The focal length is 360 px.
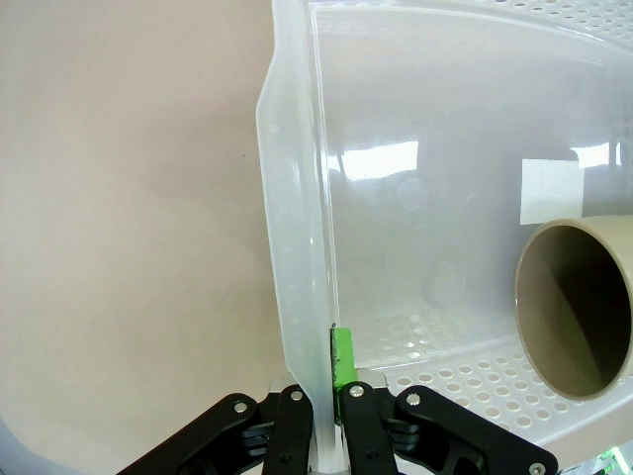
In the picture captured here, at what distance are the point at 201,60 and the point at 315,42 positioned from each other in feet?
0.21

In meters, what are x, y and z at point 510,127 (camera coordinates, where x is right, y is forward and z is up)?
(0.108, 0.171, 0.064)

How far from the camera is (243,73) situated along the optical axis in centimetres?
17.3

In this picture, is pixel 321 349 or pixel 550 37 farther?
pixel 550 37

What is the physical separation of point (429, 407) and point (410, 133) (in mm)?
131

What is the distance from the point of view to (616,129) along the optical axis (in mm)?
172

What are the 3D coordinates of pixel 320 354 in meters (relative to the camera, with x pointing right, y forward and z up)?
(0.002, 0.106, -0.034)

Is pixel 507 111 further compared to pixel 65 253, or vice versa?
pixel 65 253

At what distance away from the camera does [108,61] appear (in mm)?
172

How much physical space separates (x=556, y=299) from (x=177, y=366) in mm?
254

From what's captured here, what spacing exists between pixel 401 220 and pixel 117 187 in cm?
16.8

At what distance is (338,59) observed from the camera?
0.16 metres

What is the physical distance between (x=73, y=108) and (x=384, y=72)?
190mm

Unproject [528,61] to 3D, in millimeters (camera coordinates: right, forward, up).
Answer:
(121, 160, 103)

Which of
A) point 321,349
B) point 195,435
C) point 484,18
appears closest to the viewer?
point 195,435

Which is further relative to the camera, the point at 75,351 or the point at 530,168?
the point at 75,351

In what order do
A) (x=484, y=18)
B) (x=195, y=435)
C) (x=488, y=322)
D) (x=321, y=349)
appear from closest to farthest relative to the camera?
(x=195, y=435) → (x=321, y=349) → (x=484, y=18) → (x=488, y=322)

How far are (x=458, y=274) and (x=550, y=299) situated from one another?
6.5 cm

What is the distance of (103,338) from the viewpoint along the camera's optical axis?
0.23m

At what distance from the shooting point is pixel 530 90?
0.17m

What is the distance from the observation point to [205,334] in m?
0.22

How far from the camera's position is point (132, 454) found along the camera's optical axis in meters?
0.26

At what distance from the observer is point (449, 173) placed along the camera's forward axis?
177 millimetres
